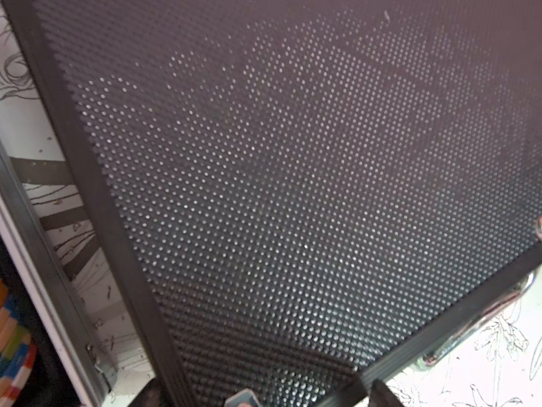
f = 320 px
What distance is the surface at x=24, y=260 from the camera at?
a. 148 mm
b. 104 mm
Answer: b
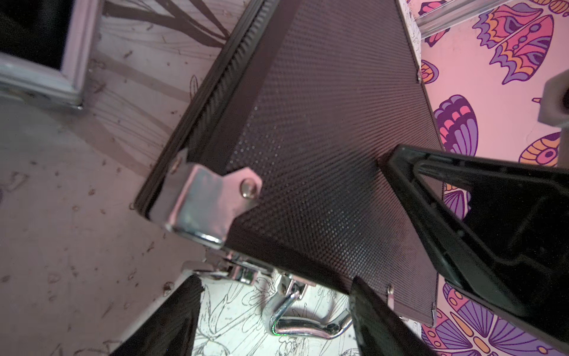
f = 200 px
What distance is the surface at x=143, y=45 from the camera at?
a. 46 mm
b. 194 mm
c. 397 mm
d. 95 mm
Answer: d
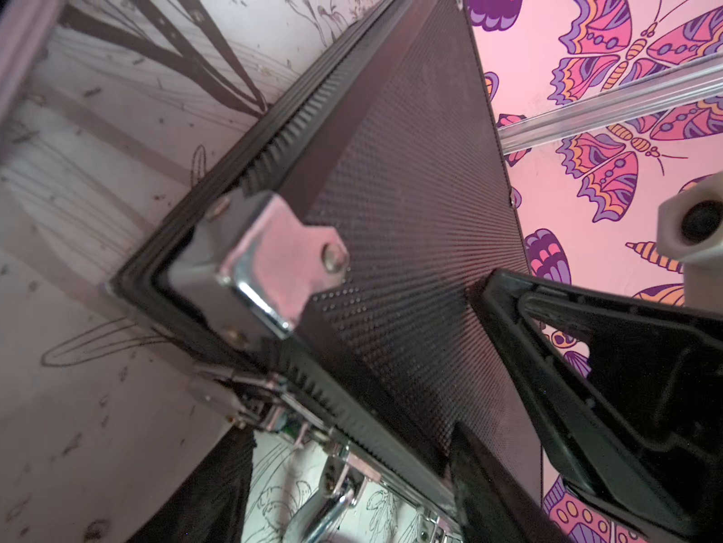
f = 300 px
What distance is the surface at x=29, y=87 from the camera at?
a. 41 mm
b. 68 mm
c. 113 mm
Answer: b
